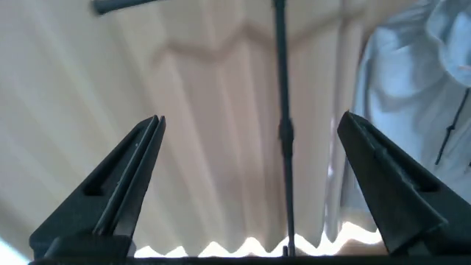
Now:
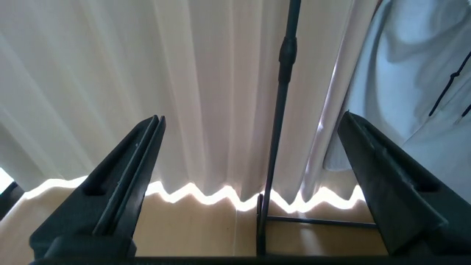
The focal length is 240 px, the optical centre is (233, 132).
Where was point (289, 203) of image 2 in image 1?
[316, 246]
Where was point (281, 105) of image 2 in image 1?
[288, 174]
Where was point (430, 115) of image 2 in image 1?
[436, 164]
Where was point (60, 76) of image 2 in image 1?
[75, 169]
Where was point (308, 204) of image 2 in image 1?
[335, 244]
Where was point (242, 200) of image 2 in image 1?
[267, 251]
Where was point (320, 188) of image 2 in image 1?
[343, 224]
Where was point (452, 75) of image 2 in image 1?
[448, 128]
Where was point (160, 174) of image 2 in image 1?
[181, 240]
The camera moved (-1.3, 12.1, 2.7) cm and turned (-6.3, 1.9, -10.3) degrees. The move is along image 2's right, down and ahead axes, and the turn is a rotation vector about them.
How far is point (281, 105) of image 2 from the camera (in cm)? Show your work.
Same point in image 1: (288, 174)
Lens distortion: small
With the camera's turn undone = (288, 174) rotated by (6.3, -1.9, 10.3) degrees = (273, 155)
Shift in y = 155 - 105 = 50 px
Pixels from centre = 155 - 132 = 23 px
Depth = (focal length * move down - pixels from centre * move ahead) / shift = (240 * 12.1 - 23 * 2.7) / 50 = (2904 - 62.1) / 50 = 2841.9 / 50 = 56.8 cm
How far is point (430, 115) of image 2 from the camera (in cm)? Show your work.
Same point in image 1: (436, 164)
Lens distortion: small
With the camera's turn undone = (436, 164) rotated by (6.3, -1.9, 10.3) degrees = (413, 171)
Shift in y = 171 - 115 = 56 px
Pixels from centre = 171 - 132 = 39 px
Depth = (focal length * move down - pixels from centre * move ahead) / shift = (240 * 12.1 - 39 * 2.7) / 56 = (2904 - 105.3) / 56 = 2798.7 / 56 = 50.0 cm
